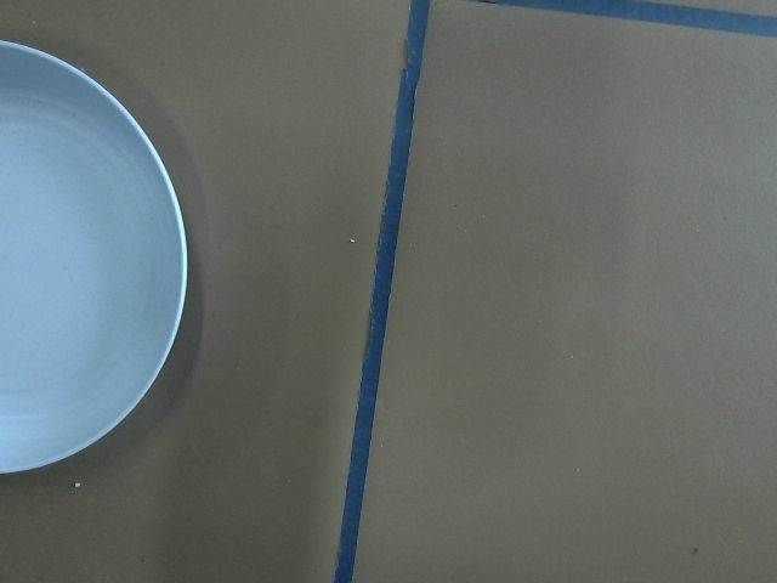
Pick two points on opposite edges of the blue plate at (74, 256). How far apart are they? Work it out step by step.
True span ≈ 18.8 cm
Opposite edges: (94, 81), (94, 442)
Apparent span = 442 - 81 = 361 px
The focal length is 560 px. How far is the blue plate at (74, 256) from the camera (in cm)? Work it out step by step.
Depth = focal length * true span / apparent span = 560 * 18.8 / 361 = 29.2 cm
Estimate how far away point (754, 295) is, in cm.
30.6
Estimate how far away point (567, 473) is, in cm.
31.6
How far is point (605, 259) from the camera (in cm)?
30.8
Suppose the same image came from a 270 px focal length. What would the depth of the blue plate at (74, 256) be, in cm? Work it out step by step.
Depth = focal length * true span / apparent span = 270 * 18.8 / 361 = 14.1 cm
